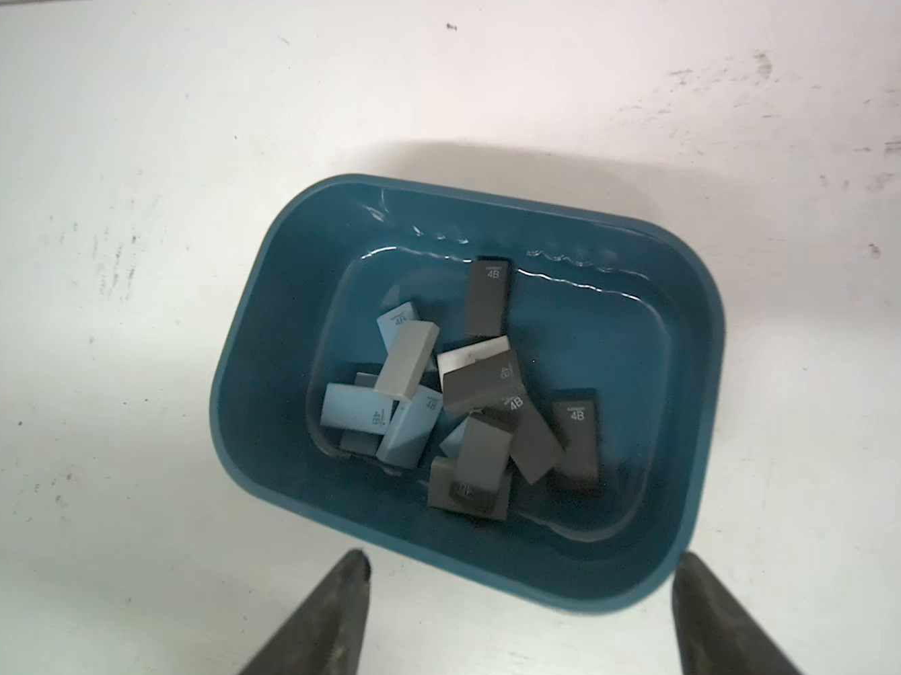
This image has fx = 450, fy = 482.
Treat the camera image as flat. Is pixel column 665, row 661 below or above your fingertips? below
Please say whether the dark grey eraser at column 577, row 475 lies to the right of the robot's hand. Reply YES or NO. YES
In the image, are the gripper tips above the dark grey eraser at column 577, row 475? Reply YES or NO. NO
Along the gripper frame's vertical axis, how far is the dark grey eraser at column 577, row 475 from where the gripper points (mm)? down 92mm
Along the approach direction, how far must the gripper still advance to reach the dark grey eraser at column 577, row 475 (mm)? roughly 123mm
